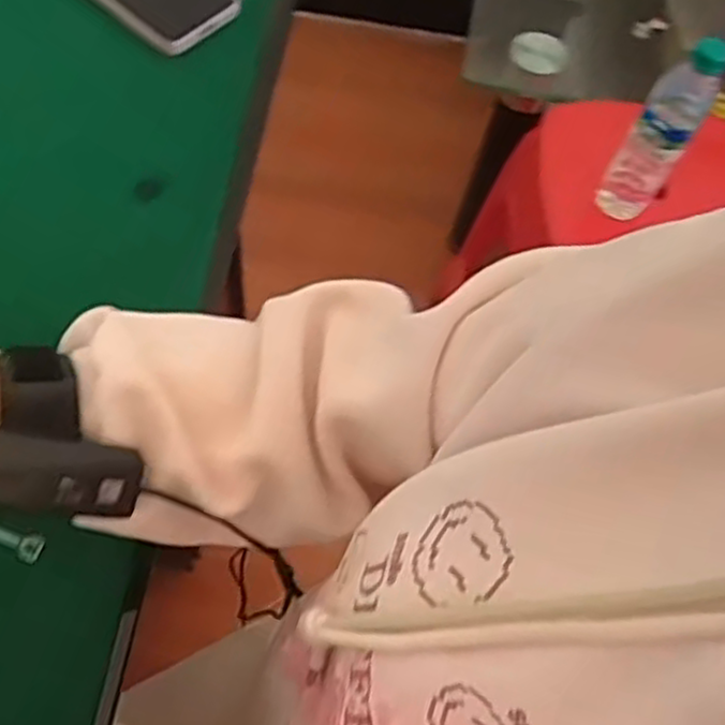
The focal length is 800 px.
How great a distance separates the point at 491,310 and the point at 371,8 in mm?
1441

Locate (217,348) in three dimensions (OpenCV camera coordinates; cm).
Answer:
(-7.5, -0.7, 41.3)

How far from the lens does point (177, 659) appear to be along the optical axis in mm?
654

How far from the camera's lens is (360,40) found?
160.1cm

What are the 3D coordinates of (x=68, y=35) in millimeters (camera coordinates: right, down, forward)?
(-249, -275, 681)

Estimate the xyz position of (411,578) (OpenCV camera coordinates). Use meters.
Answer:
(0.018, 0.080, 0.295)

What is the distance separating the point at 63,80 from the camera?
2.311ft

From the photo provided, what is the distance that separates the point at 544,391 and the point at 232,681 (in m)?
0.464

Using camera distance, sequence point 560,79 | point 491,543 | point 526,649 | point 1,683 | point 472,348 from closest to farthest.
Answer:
1. point 526,649
2. point 491,543
3. point 472,348
4. point 1,683
5. point 560,79

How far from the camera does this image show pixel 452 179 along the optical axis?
152.6cm

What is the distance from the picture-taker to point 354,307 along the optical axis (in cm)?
41.5

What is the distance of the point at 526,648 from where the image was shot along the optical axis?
24.2cm

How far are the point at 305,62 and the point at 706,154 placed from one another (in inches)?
30.77

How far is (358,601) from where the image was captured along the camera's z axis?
0.310 m

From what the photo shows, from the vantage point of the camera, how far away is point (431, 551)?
11.61 inches

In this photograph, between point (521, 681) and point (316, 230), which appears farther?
point (316, 230)

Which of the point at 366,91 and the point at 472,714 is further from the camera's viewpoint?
the point at 366,91

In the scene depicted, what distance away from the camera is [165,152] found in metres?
0.751

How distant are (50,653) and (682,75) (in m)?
0.768

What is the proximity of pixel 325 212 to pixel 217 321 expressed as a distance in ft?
3.480

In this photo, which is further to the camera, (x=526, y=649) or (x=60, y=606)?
(x=60, y=606)

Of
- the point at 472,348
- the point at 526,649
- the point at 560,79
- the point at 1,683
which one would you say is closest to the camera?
the point at 526,649
